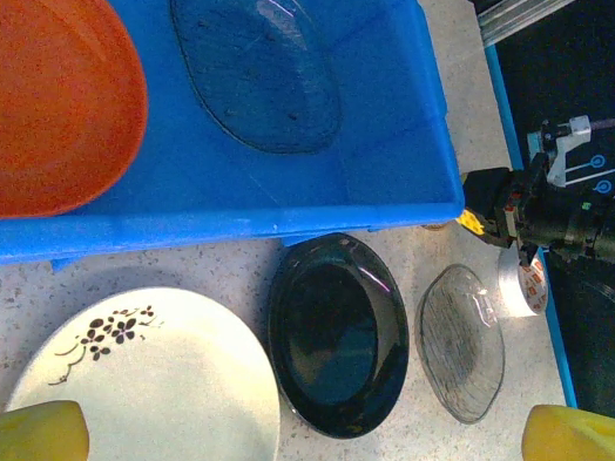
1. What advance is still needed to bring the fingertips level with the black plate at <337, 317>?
22.6 cm
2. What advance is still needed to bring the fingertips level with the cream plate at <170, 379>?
13.2 cm
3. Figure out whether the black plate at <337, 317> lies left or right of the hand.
right
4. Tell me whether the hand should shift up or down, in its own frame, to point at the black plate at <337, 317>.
down
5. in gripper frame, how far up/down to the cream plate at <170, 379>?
10.5 cm down
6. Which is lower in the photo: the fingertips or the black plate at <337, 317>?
the fingertips
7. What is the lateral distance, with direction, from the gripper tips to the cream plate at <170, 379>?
7.5 cm left
